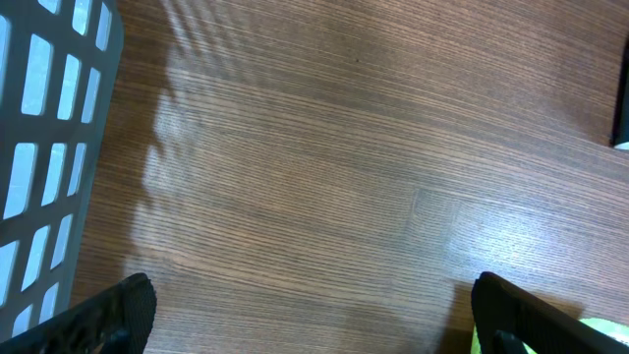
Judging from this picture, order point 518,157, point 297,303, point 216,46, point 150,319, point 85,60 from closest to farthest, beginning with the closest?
point 150,319, point 85,60, point 216,46, point 297,303, point 518,157

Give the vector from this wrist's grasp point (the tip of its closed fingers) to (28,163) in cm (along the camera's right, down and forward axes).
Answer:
(-11.6, -3.9, 3.3)

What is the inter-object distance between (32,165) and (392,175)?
0.206 metres

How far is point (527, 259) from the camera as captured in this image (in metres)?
0.264

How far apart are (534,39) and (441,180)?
13.4 cm

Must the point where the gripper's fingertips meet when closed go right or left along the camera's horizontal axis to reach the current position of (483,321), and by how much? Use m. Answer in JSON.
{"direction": "right", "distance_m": 0.048}

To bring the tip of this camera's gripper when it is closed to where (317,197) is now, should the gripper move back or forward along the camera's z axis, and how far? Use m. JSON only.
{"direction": "forward", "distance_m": 0.136}

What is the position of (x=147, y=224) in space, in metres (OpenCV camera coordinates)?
(-0.113, 0.032, 0.214)

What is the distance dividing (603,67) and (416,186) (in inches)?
7.50

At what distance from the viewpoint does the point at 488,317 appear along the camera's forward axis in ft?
0.281

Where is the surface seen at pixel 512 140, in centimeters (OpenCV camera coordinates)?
(15.7, -3.0, 25.3)

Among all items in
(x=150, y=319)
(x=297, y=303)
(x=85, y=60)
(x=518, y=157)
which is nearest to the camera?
(x=150, y=319)

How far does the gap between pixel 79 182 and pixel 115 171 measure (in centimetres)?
2.7

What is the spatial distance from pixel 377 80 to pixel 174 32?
0.142 meters

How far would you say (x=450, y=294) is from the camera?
10.03 inches

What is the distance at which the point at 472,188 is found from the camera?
0.823 feet

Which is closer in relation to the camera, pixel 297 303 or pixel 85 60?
pixel 85 60

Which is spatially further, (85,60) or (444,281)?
(444,281)

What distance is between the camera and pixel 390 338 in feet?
0.818

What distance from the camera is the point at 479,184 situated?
25.1cm

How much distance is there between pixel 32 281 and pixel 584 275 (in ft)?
1.283

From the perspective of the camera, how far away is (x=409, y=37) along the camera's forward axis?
233 mm

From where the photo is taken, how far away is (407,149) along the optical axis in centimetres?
24.0

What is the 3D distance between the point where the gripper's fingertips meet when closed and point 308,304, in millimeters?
153

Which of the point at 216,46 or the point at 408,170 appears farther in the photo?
the point at 408,170

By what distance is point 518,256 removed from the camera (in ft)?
0.862

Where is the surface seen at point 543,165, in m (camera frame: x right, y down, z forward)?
(0.188, -0.010, 0.260)
